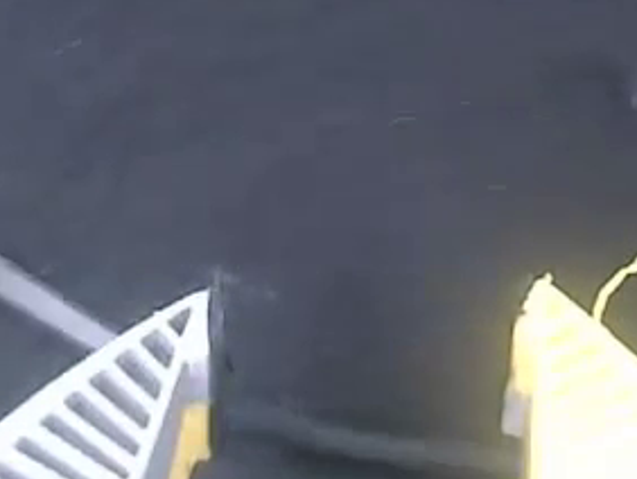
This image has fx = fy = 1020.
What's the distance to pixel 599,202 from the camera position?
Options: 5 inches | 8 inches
8 inches

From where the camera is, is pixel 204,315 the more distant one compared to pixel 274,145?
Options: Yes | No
No

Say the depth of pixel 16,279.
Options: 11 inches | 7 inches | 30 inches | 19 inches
7 inches

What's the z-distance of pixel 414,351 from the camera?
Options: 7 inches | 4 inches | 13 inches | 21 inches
7 inches

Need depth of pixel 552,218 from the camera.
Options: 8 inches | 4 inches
8 inches

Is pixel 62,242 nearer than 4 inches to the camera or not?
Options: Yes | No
No

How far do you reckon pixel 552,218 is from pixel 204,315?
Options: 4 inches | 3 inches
4 inches

